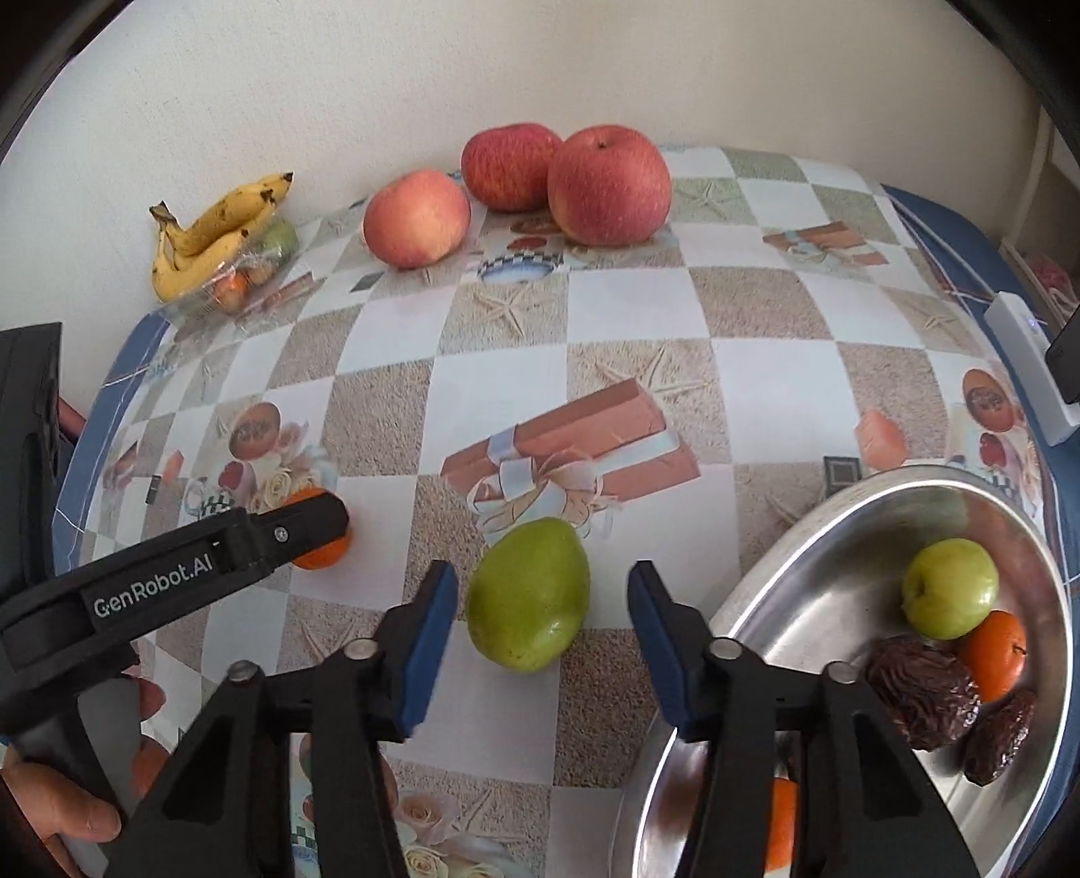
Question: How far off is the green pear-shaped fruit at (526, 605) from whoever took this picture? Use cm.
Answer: 11.3

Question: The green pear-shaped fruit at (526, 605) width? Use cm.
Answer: 3.5

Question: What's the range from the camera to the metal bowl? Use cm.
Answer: 11.8

